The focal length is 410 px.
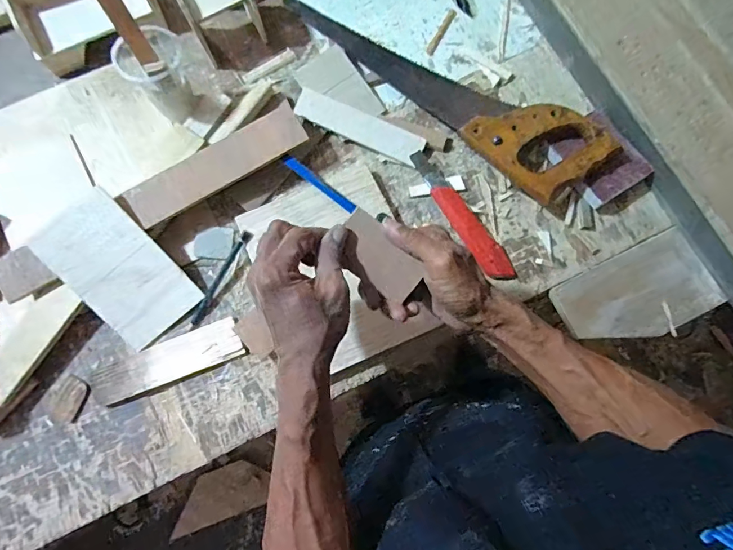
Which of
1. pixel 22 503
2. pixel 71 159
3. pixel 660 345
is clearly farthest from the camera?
pixel 660 345

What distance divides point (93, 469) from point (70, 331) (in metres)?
0.154

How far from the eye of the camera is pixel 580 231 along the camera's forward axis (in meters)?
0.489

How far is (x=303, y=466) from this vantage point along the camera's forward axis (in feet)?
0.993

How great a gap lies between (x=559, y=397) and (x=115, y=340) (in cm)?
47.0

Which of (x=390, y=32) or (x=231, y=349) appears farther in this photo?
(x=390, y=32)

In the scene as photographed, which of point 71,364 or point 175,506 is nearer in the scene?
point 71,364

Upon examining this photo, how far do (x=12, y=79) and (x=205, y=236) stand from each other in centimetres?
36.8

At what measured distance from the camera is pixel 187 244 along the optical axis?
49.2 cm

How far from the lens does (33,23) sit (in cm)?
53.2

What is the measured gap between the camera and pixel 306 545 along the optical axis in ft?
0.963

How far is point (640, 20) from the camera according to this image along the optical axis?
0.546 m

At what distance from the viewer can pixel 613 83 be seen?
0.491 m

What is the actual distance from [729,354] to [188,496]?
1694 millimetres

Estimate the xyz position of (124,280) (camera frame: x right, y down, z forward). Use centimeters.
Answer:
(-26.5, 0.6, 45.1)

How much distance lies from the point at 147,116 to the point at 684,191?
656 millimetres

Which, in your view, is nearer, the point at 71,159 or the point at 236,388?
the point at 236,388

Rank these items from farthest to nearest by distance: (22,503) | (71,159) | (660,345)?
(660,345) > (71,159) > (22,503)

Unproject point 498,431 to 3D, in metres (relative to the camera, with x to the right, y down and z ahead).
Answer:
(0.125, 0.148, 0.390)

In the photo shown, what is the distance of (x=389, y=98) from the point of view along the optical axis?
536 mm

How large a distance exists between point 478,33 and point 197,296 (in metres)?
0.504

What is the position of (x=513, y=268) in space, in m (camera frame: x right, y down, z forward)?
(0.173, -0.008, 0.485)

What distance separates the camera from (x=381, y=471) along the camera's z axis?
40.3cm
